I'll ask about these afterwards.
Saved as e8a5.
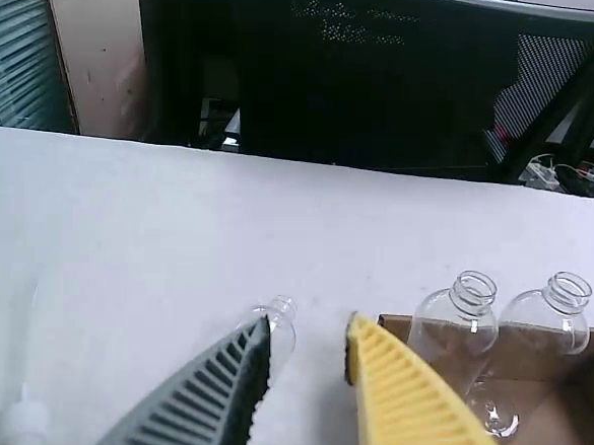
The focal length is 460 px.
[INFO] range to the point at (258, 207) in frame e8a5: 47.0 centimeters.
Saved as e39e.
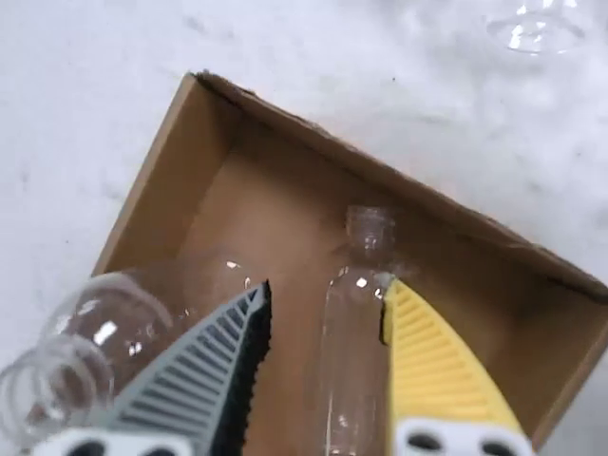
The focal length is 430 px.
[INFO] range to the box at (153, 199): 17.8 centimeters.
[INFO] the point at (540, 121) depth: 18.6 centimeters.
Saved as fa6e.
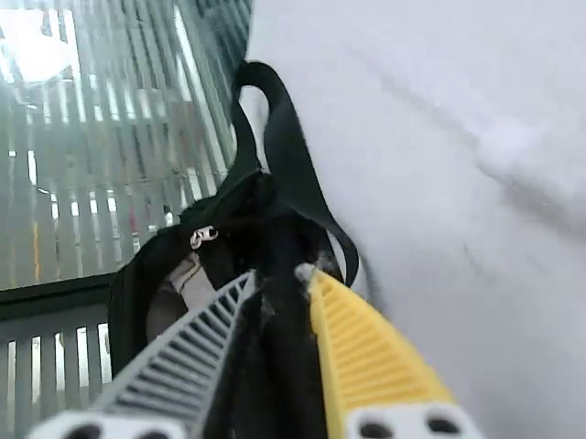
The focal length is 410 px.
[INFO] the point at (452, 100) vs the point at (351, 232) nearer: The point at (452, 100).
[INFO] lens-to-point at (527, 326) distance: 18.6 centimeters.
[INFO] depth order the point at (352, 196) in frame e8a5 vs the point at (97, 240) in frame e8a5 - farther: The point at (352, 196) in frame e8a5.
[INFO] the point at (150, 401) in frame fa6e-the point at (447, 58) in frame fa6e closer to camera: The point at (150, 401) in frame fa6e.
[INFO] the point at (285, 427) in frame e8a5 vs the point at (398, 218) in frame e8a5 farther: The point at (398, 218) in frame e8a5.
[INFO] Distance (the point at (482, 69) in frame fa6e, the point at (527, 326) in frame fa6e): 11.7 centimeters.
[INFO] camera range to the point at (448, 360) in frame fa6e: 23.9 centimeters.
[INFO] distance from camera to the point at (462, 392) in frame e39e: 8.9 centimeters.
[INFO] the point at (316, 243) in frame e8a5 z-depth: 42.7 centimeters.
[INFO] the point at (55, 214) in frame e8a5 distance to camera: 43.7 centimeters.
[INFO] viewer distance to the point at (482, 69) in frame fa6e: 18.6 centimeters.
